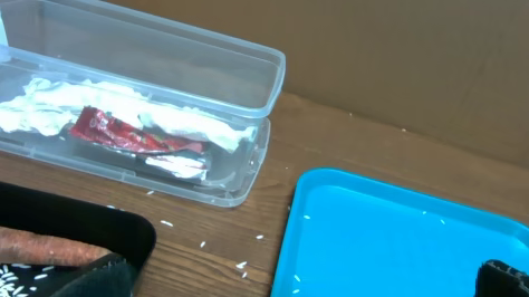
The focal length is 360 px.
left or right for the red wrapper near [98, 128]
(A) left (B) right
A

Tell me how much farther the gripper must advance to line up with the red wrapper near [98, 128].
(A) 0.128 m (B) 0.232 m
B

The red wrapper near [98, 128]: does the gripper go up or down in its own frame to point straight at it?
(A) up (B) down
B

